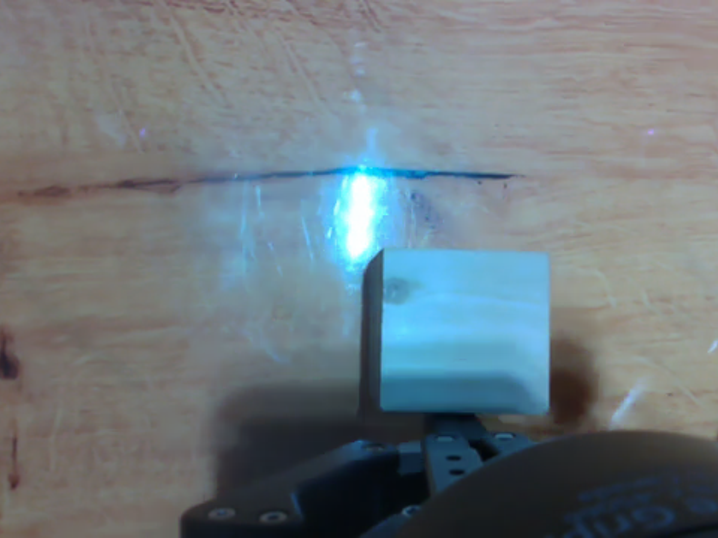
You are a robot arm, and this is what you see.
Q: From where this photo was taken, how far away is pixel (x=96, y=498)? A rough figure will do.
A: about 9 in
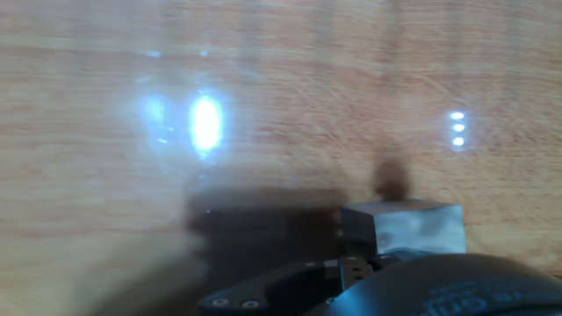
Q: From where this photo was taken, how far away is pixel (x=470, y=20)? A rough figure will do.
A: about 10 in
